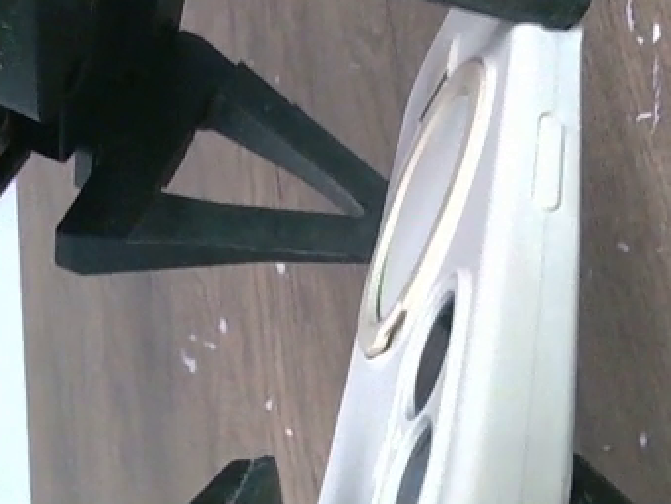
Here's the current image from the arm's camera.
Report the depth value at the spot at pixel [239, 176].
47.2 centimetres
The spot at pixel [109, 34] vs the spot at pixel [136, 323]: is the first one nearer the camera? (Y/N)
Y
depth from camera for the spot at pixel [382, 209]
18.4 centimetres
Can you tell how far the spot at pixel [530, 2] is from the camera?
11.1 centimetres
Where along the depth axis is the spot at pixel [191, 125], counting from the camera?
18.6 centimetres
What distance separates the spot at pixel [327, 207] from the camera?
40.2 centimetres
